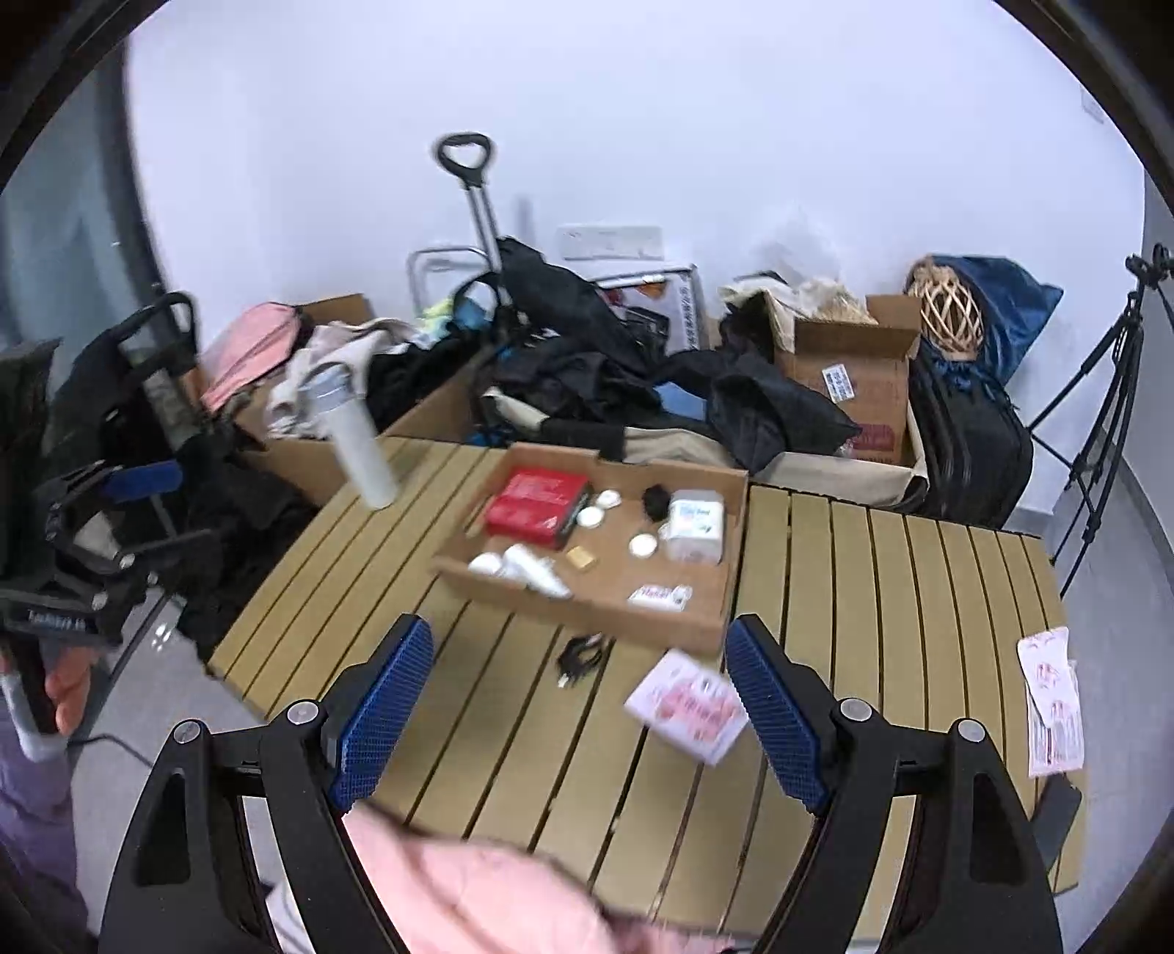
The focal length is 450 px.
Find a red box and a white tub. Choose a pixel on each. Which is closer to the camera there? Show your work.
Red box: pixel (538, 496), depth ~ 56.0 cm
White tub: pixel (694, 524), depth ~ 48.6 cm
Compare the depths: 48.6 < 56.0
Answer: white tub
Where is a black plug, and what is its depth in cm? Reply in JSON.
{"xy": [579, 656], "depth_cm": 42.6}
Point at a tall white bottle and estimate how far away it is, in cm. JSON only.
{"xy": [355, 447], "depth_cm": 56.9}
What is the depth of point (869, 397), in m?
0.602
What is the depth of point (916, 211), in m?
0.589
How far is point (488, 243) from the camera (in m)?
0.797
